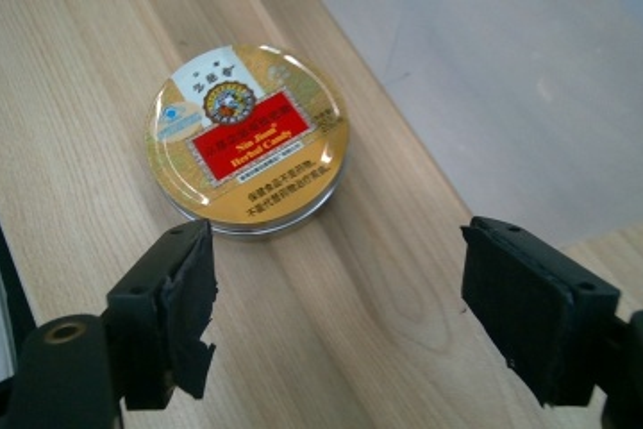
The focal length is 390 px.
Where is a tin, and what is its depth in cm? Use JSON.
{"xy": [247, 126], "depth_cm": 13.2}
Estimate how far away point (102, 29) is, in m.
0.173
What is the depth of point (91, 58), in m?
0.168
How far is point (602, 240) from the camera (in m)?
0.147
